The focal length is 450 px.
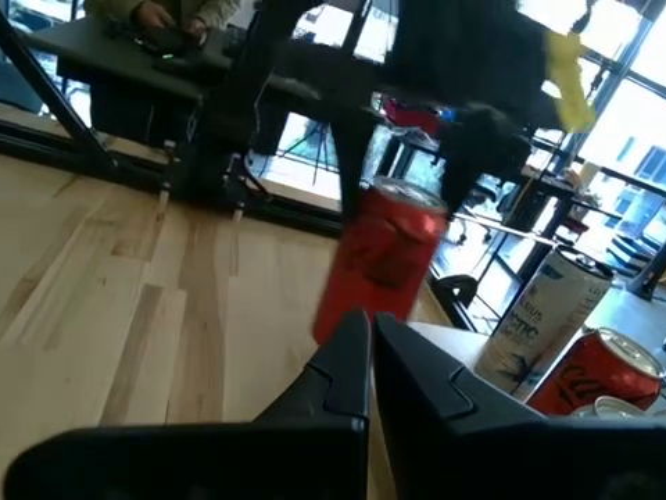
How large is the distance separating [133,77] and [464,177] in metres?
0.865

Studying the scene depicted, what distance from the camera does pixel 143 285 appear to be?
469mm

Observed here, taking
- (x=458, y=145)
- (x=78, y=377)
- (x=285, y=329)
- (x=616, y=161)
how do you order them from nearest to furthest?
(x=458, y=145) < (x=78, y=377) < (x=285, y=329) < (x=616, y=161)

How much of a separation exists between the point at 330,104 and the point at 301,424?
0.716ft

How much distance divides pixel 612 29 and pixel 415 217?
14.679 feet

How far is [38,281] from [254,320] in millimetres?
208

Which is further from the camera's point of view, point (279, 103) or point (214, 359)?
point (279, 103)

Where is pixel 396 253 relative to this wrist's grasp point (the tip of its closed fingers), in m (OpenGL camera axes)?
(0.026, 0.017, -0.161)

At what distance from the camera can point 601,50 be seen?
3742mm

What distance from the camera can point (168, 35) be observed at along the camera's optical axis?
1115mm

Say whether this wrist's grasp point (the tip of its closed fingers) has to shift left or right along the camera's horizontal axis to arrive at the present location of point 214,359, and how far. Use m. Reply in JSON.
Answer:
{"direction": "left", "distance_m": 0.121}

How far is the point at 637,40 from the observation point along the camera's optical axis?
147.64 inches

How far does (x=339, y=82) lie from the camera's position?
9.05 inches

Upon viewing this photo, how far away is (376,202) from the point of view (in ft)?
0.883

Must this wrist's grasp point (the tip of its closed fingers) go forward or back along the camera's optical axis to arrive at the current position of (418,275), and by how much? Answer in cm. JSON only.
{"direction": "forward", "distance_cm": 17.4}

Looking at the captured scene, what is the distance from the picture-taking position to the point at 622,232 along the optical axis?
470.2 cm

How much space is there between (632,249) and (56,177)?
530.0 cm

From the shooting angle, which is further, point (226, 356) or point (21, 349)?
point (226, 356)

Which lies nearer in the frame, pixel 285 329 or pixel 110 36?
pixel 285 329

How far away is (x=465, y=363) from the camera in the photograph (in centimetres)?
47.6

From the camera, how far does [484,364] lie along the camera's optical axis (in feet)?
1.447

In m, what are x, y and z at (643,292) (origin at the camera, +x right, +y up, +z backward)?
(2.955, -0.404, -4.217)

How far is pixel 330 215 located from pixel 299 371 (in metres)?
0.390

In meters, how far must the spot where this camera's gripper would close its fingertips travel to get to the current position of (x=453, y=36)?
0.184

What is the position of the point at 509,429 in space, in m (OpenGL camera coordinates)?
(0.017, -0.017, -0.042)

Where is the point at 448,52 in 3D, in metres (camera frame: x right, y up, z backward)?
(0.061, 0.103, -0.234)

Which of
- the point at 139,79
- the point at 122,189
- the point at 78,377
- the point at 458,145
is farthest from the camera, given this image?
the point at 139,79
